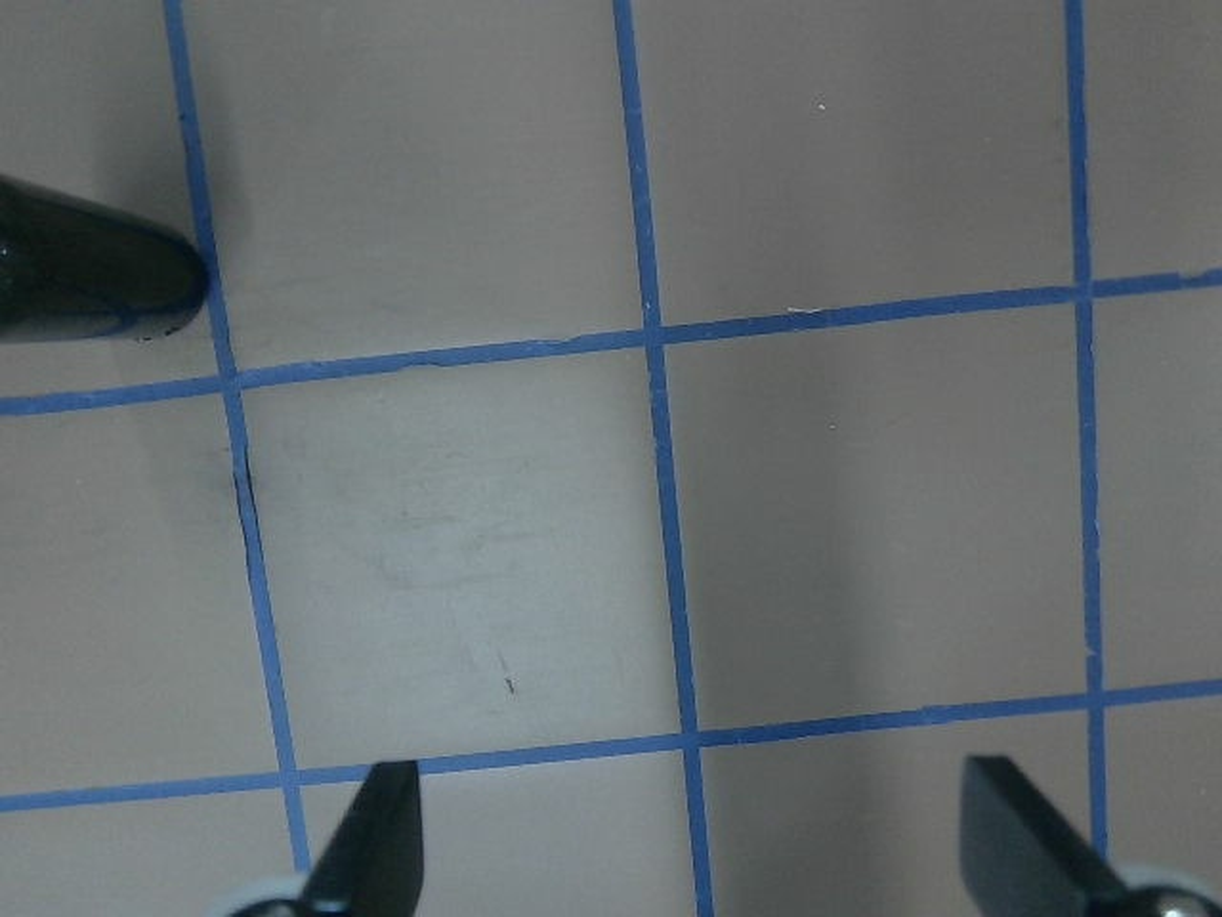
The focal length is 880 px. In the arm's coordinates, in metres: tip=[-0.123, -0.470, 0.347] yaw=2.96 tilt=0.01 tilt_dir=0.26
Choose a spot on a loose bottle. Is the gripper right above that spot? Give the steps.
Loose bottle: at (92, 268)
Spot straight below the gripper: (644, 494)
Error right in the image ~ -0.244 m
Error up in the image ~ 0.118 m
Image right, in the arm's axes = (cos(yaw), sin(yaw)) = (cos(2.96), sin(2.96)) = (-0.984, 0.181)
Image up, in the arm's axes = (-sin(yaw), cos(yaw)) = (-0.181, -0.984)
Move = error right * image right + error up * image up = -0.244 * (-0.984, 0.181) + 0.118 * (-0.181, -0.984) = (0.219, -0.160) m
New position = tip + move = (-0.123, -0.470) + (0.219, -0.160) = (0.096, -0.630) m
Distance to move = sqrt(0.219**2 + (-0.160)**2) = 0.271 m
Lined up (within 0.02 m)? 0.271 >= 0.02, so no
